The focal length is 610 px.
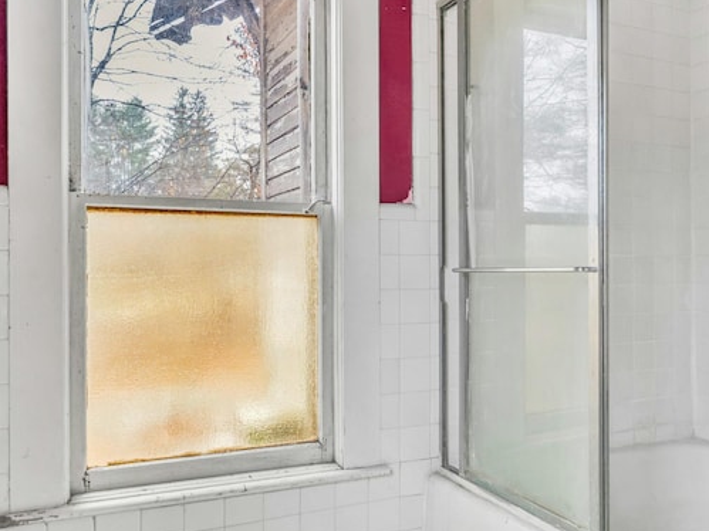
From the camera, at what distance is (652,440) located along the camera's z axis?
2.33m

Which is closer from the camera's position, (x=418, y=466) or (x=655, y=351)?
(x=418, y=466)

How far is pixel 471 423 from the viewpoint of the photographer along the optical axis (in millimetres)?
1942

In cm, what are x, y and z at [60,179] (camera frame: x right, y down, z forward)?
(-76, -22, 163)

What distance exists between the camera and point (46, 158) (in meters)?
1.61

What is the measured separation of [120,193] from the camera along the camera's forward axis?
1745mm

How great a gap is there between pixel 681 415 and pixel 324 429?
1.47 metres

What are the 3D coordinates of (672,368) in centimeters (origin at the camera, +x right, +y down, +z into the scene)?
(127, 41, 240)

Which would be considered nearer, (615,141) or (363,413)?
(363,413)

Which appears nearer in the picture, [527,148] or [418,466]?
[527,148]

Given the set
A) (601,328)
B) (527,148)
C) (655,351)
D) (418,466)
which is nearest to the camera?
(601,328)

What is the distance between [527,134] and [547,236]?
307 mm

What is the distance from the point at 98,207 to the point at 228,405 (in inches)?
26.7

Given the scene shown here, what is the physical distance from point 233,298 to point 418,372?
642 mm

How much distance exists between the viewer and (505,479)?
177 centimetres

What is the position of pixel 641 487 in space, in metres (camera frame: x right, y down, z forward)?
(1.06, 0.82, 2.23)

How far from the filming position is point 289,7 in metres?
1.94

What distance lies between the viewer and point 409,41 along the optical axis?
1997 millimetres

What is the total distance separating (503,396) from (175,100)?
1.31 meters

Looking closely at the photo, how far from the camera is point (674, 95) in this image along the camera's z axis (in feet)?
7.83

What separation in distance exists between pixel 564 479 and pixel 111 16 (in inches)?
69.4

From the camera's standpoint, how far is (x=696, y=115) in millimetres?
2395

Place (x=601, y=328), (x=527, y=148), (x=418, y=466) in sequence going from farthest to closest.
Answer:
(x=418, y=466) > (x=527, y=148) > (x=601, y=328)
